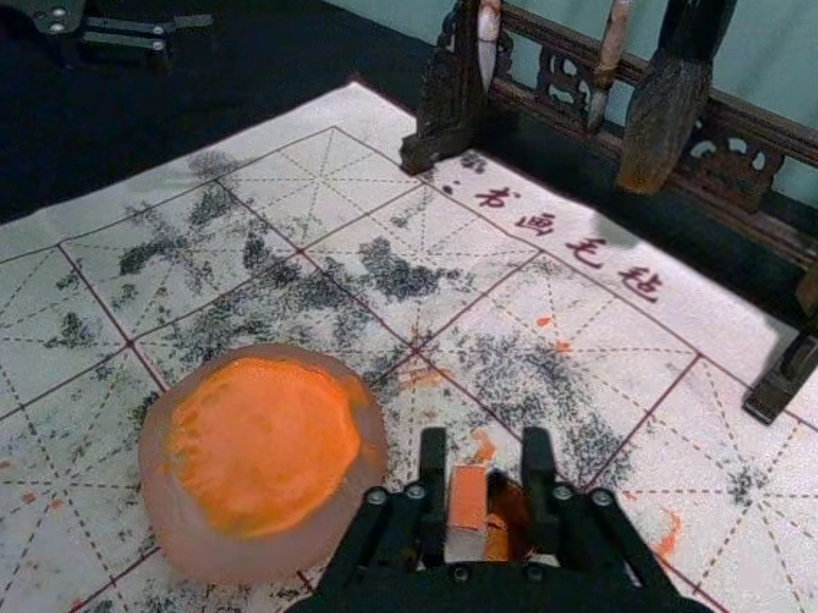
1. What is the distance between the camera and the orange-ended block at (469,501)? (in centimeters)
14.1
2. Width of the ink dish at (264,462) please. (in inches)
3.7
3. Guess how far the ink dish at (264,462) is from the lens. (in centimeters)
21.7
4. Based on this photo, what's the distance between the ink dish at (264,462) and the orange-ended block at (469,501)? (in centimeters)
11.0
